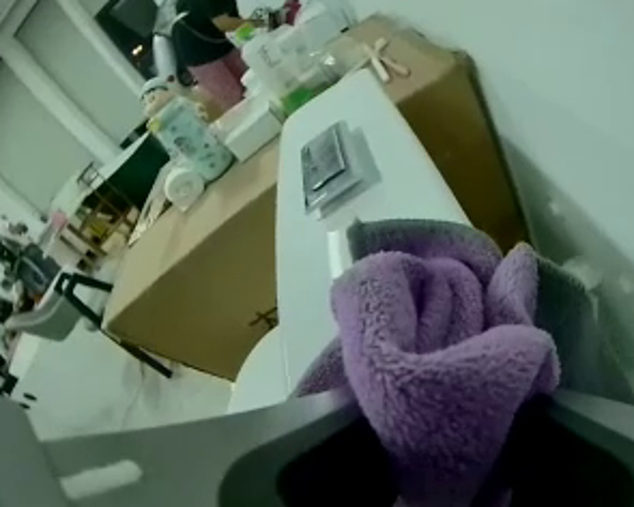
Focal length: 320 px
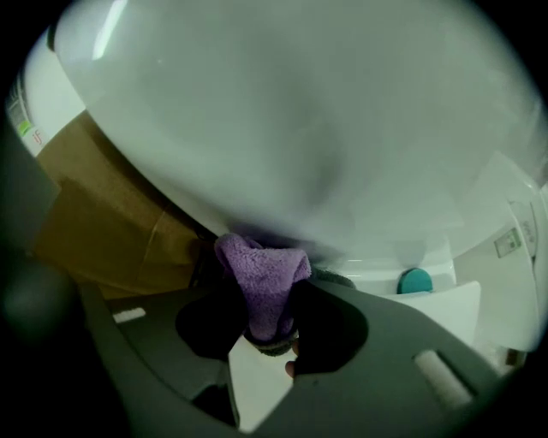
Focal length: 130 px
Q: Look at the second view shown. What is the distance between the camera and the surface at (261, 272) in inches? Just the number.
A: 3.0
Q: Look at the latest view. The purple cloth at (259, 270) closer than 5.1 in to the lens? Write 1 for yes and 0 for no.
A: 1
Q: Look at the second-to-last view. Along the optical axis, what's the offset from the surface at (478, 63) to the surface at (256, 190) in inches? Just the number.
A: 7.0
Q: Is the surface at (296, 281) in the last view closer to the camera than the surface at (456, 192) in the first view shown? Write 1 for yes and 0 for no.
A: 1
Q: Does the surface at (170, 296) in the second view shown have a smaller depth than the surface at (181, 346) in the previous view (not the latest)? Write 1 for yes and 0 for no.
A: 1
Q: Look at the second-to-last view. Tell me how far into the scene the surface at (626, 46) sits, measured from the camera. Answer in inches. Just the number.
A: 3.7
